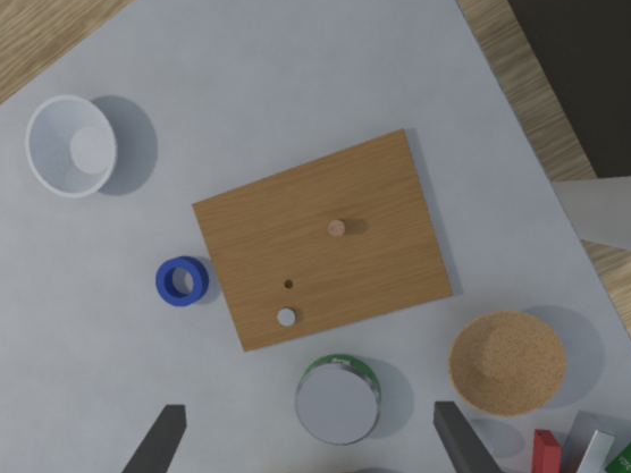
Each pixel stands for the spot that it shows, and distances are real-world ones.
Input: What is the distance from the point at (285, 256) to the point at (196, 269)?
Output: 3.6 inches.
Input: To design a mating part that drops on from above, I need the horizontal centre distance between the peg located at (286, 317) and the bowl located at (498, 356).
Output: 8.1 inches.
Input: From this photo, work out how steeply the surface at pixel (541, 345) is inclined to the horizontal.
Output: 52°.
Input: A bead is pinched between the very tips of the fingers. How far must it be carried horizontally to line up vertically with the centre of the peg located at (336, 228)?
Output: 2.1 inches.
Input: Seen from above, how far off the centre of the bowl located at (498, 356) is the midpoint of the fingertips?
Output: 5.9 inches.
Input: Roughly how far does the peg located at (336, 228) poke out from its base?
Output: 0.8 inches.
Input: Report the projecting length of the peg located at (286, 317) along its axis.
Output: 0.3 inches.
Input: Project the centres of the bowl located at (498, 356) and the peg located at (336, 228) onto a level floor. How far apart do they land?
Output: 7.6 inches.
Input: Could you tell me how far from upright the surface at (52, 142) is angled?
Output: 35°.
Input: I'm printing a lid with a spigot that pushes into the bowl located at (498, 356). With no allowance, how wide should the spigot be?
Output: 3.7 inches.
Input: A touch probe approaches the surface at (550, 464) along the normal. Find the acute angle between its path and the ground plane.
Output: 89°.
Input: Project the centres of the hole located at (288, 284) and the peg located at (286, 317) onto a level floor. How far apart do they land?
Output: 1.3 inches.
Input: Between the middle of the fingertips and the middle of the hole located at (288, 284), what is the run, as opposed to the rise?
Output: 2.7 inches.
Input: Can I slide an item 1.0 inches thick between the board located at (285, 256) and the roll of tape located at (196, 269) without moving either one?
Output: Nope.
